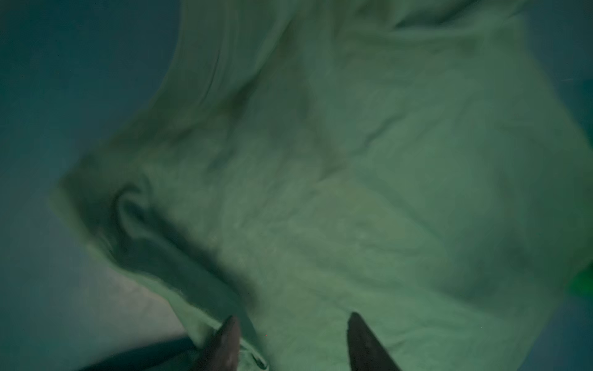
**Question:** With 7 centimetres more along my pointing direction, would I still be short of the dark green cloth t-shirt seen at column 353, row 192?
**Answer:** Yes.

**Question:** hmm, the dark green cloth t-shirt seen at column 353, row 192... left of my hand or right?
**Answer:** right

